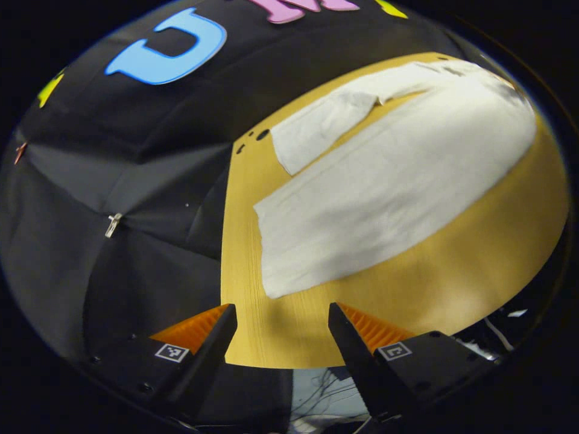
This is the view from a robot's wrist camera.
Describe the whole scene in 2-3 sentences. A wide-angle view looks over a light wooden tabletop with a white piece of fabric, possibly trousers, laid out on it. Black cloth hangs behind and to the left, with colourful letter shapes along the top of the view. Two black gripper fingers with orange inner pads reach in from the bottom.
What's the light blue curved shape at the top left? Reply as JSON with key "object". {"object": "letter U"}
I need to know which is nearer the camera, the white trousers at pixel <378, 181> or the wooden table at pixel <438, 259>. the wooden table
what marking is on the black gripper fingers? Each finger has a small square black-and-white fiducial-style tag on it.
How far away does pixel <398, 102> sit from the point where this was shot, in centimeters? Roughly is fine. 28 cm
